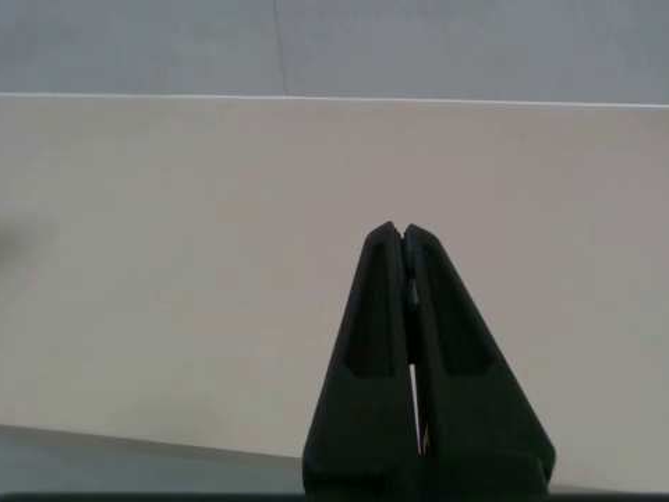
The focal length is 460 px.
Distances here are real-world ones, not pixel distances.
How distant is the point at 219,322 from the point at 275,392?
8.3cm

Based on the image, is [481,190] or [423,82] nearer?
[481,190]

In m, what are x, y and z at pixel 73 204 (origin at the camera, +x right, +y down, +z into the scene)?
(-0.279, -0.050, 0.512)

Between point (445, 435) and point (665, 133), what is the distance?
0.65 meters

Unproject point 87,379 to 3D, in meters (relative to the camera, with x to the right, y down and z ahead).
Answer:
(-0.183, 0.096, 0.354)

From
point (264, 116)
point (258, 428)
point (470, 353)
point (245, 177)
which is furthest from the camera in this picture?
point (264, 116)

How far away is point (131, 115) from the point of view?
65.0 centimetres

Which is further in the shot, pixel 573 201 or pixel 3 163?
pixel 3 163

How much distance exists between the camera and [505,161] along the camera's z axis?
515 mm

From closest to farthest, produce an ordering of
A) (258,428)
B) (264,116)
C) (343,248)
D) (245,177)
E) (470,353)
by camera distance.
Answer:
(470,353), (258,428), (343,248), (245,177), (264,116)

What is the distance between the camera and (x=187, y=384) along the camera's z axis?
34.4 centimetres

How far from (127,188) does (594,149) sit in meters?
0.54

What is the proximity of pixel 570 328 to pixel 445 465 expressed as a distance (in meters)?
0.34

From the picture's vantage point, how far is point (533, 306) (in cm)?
36.9

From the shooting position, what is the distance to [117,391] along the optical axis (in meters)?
0.35

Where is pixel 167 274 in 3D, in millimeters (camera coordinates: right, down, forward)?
(-150, 20, 425)

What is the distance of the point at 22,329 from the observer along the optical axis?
39.5cm

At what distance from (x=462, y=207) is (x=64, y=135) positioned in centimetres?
51.7

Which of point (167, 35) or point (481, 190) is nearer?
point (481, 190)

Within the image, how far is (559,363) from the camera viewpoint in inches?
13.00

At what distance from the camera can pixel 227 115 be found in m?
0.63

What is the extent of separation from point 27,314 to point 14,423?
0.10 m

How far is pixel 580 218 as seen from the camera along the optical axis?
43.9 centimetres
